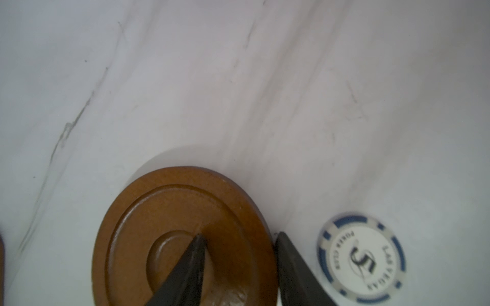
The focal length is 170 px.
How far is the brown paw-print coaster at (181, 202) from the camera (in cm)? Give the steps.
True size ≈ 9.8 cm
Opposite edges: (97, 236), (269, 236)
Apparent size = 269 − 97 = 172 px
Distance from the camera = focal length × true size / apparent size = 170 × 9.8 / 172 = 9.7 cm
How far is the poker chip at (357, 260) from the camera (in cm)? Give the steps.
True size ≈ 4.0 cm
Opposite edges: (330, 282), (393, 233)
Apparent size = √((393 − 330)² + (282 − 233)²) = 80 px
Distance from the camera = focal length × true size / apparent size = 170 × 4.0 / 80 = 8.5 cm
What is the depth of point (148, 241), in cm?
9.6
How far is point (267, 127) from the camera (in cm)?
10.4
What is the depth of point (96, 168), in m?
0.12
